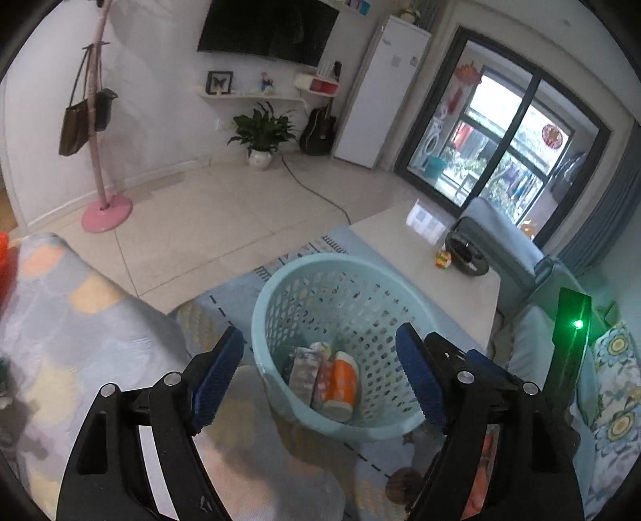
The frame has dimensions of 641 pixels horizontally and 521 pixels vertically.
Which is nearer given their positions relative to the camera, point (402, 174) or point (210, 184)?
point (210, 184)

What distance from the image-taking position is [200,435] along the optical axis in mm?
102

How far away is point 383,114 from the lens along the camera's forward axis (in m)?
2.08

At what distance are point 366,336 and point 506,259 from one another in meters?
1.44

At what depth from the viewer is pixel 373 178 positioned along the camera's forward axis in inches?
96.22

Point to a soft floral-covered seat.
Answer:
(80, 321)

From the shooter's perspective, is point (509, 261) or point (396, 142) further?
point (396, 142)

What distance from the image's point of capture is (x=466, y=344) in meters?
0.68

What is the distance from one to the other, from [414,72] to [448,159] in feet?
6.37

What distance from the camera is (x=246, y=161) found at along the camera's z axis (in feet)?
6.22

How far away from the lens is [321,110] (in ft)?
6.80

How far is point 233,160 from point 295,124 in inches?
26.92

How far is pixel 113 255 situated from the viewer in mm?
921

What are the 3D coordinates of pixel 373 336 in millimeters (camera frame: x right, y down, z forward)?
(101, 133, 448)

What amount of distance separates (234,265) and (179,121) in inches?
43.55

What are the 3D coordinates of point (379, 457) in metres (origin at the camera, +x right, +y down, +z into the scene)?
(0.123, 0.404, 0.391)

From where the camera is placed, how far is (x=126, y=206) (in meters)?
1.13
